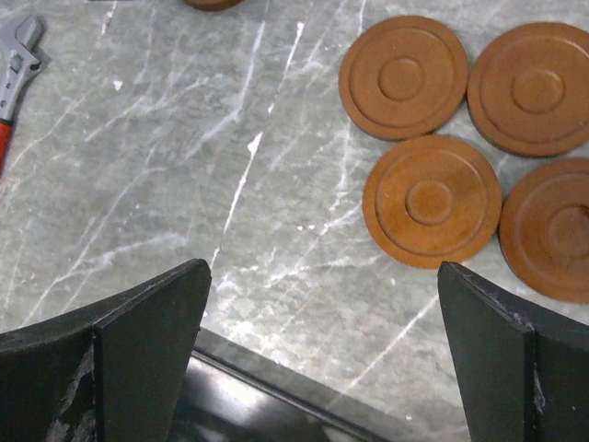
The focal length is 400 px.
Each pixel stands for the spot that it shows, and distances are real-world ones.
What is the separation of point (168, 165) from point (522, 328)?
1.257 feet

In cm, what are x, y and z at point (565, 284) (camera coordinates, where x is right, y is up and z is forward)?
(20.0, -4.7, 27.3)

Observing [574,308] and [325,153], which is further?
[325,153]

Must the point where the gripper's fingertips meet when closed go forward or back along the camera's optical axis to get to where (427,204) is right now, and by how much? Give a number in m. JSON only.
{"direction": "forward", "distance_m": 0.168}

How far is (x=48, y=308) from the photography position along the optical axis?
44.2cm

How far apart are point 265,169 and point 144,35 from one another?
0.210 m

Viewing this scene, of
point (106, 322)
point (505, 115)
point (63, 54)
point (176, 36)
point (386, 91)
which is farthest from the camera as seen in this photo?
point (63, 54)

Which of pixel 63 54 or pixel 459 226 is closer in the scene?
pixel 459 226

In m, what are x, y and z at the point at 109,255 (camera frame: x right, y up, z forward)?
(-0.184, -0.035, 0.424)

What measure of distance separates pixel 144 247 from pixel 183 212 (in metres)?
0.053

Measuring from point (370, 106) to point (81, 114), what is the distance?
0.318 metres

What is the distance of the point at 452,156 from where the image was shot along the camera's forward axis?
31.1 centimetres

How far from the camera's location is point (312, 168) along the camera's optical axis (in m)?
0.361

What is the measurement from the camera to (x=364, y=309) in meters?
0.331

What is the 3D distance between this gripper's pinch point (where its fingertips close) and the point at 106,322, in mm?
77

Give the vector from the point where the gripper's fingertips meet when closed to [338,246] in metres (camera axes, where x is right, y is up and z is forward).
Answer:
(0.027, -0.004, 0.196)

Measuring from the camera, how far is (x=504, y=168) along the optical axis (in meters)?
0.305

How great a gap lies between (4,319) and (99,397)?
464 mm

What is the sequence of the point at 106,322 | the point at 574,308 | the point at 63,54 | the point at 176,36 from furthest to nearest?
the point at 63,54
the point at 176,36
the point at 574,308
the point at 106,322

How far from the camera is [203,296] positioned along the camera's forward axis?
0.491 feet

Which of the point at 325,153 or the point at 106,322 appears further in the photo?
the point at 325,153

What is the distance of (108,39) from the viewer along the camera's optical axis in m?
0.457

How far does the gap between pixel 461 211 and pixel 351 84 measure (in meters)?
0.146

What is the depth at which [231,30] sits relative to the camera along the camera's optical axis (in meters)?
0.406

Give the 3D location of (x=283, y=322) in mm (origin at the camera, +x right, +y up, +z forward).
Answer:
(-8, -89, 354)

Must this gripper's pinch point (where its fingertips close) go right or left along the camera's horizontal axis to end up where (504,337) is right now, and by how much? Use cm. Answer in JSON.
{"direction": "right", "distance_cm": 3.6}

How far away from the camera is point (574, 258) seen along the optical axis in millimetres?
275
